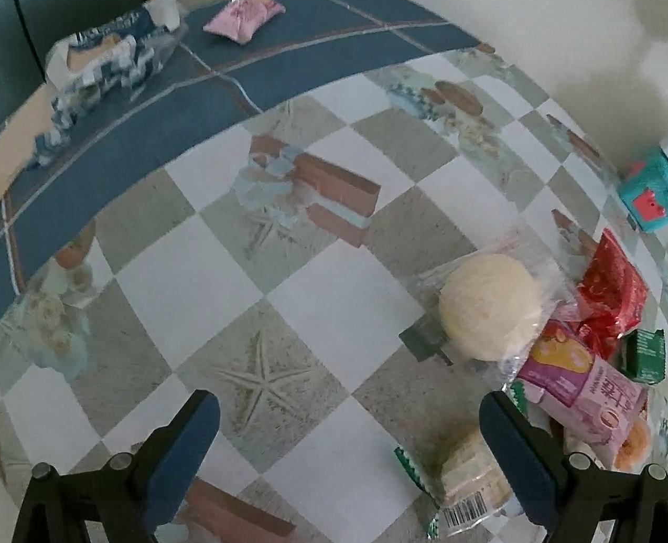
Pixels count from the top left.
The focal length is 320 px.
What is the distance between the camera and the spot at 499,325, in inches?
5.4 inches
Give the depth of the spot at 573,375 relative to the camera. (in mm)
136 millimetres
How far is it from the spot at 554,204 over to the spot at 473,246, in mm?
118 millimetres
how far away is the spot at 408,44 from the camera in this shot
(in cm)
29.7 centimetres
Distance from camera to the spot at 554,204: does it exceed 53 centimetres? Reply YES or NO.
NO
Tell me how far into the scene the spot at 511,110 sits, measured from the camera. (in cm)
27.9 centimetres
